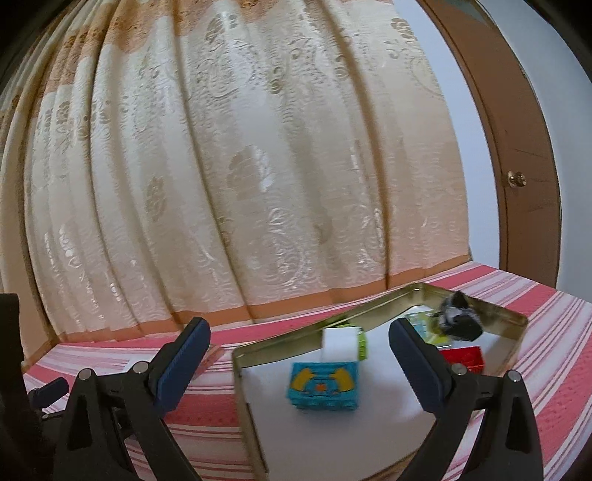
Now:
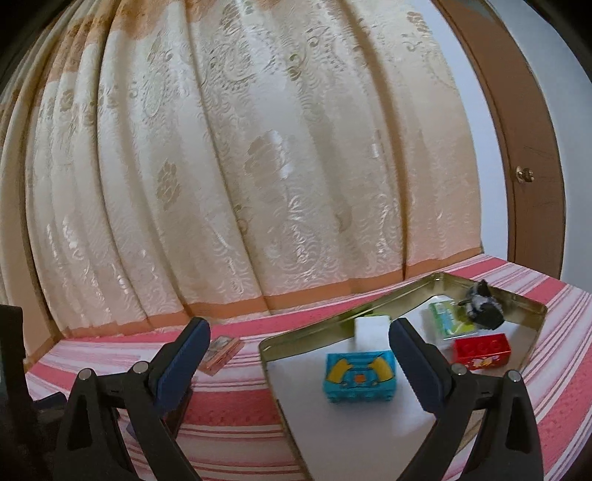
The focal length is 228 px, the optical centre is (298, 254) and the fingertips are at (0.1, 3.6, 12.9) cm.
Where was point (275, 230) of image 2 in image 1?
[255, 242]
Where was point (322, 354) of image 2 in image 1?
[289, 363]
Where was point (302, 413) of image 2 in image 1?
[268, 418]
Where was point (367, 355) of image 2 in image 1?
[330, 365]
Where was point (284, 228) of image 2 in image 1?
[264, 240]
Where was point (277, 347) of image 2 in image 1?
[251, 354]
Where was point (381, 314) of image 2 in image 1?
[352, 325]
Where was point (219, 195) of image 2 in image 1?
[202, 208]
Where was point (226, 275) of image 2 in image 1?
[210, 285]
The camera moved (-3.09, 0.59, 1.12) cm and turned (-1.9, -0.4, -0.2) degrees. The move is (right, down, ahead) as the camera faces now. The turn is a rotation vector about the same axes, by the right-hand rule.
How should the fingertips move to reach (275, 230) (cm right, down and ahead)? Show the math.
Match in image 1: (255, 242)
Lens distortion: small
Corrected for the turn = (255, 242) rotated by (1.9, 0.4, 0.2) degrees = (257, 234)
Parallax in x = 257 - 275 = -18 px
Pixels from centre = 257 - 298 = -41 px
Depth = (focal length * move right - pixels from centre * move ahead) / parallax = (228 * (-3.09) - (-41) * 1.12) / (-18) = (-704.52 - (-45.92)) / (-18) = -658.6 / (-18) = 36.6 cm
Right of the camera = (x - centre x) * depth / focal length = (275 - 298) * 36.6 / 228 = -3.7 cm
Down from the camera = (y - centre y) * depth / focal length = (230 - 254) * 36.6 / 228 = -3.9 cm
Offset = (right, down, depth) - fingertips = (-3.7, -3.9, 36.6) - (0.1, 3.6, 12.9) = (-3.8, -7.5, 23.7) cm
Between the fingers? no
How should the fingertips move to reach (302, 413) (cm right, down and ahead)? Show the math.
Match in image 1: (268, 418)
Lens distortion: too large to triangulate
Depth by eye ≈ 17.3 cm
Right of the camera ≈ 0.3 cm
Down from the camera ≈ 14.7 cm
Offset = (right, down, depth) - fingertips = (0.3, 14.7, 17.3) - (0.1, 3.6, 12.9) = (0.2, 11.1, 4.4) cm
Between the fingers? no
